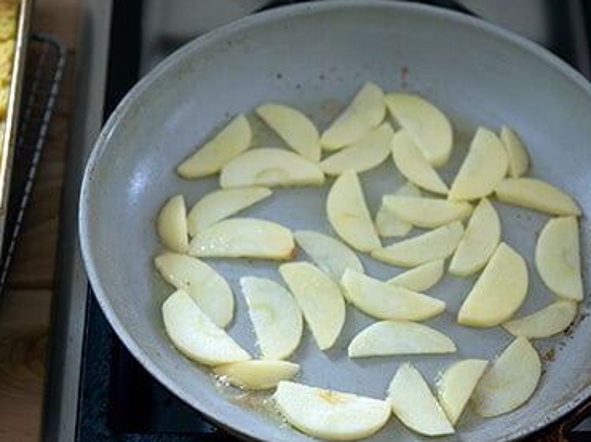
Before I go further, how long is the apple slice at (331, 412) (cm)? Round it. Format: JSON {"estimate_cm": 6}
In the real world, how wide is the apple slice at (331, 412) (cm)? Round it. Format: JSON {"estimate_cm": 2}
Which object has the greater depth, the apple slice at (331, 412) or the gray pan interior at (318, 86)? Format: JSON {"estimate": "gray pan interior"}
